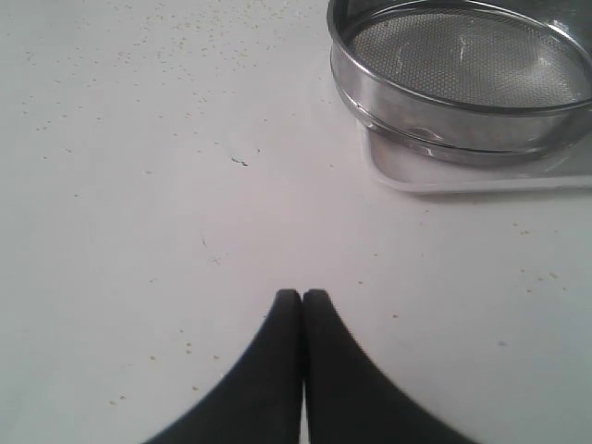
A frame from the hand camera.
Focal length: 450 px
For this image, determine the depth of the surface at (486, 226).
Roughly 27.4cm.
Estimate depth: the sieve @ (462, 74).
Roughly 34.6cm.
Camera distance of the tray @ (482, 177)?
Roughly 29.9cm.
whats closer to the camera the surface at (198, 293) or the surface at (473, 420)
The surface at (473, 420).
Out of the surface at (215, 326) and the surface at (109, 181), which one is the farther away?
The surface at (109, 181).
how far is it the sieve @ (462, 74) to the tray @ (482, 177)
Roughly 9.3cm.
How far are the surface at (473, 420) and the surface at (215, 326) from each other?
Roughly 12.8cm.
Let me know the depth of the surface at (450, 359).
Roughly 22.0cm.
